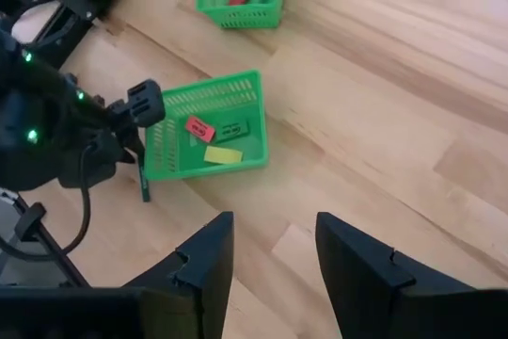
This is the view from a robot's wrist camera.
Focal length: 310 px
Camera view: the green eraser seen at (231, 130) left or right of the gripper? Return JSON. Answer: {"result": "left"}
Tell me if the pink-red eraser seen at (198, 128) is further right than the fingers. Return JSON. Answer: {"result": false}
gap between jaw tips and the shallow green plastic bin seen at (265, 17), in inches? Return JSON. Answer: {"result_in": 14.4}
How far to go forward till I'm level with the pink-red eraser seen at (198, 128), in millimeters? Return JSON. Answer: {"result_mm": 313}
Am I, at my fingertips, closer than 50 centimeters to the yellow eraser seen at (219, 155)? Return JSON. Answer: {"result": true}
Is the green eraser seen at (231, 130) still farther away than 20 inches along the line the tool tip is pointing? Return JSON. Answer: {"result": false}
